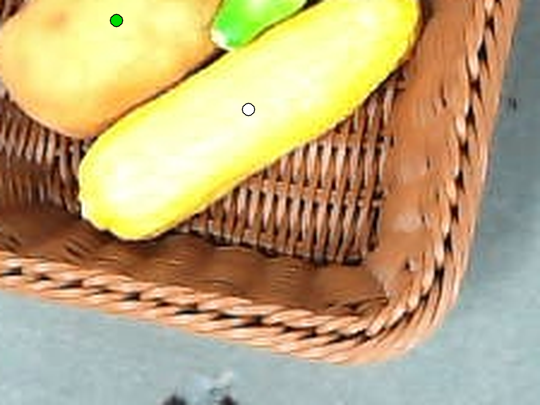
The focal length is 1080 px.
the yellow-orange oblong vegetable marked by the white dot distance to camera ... 14.0in.
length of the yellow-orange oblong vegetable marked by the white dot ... 5.2in.
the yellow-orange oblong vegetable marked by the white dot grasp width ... 1.6in.
